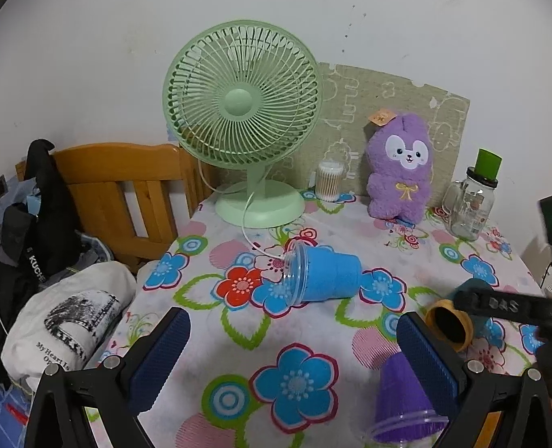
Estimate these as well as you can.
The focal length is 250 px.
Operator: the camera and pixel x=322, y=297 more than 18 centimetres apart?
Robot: yes
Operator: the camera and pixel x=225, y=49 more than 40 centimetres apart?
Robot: no
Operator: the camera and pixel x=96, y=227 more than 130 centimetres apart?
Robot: no
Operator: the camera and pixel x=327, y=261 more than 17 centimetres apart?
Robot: yes
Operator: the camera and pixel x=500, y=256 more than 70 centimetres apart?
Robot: no
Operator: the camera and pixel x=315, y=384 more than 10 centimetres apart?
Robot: yes
